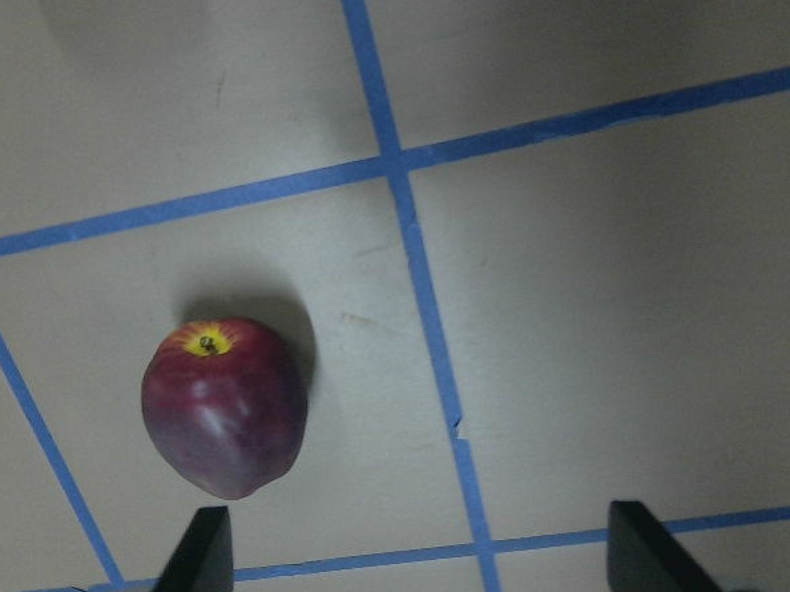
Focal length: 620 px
Input: which way to nudge the arm for the maroon apple at [222, 406], left or right
Answer in JSON.
Output: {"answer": "left"}
Input: What's the camera depth reading for the maroon apple at [222, 406] (cm)? Answer in JSON.
Output: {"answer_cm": 27.3}
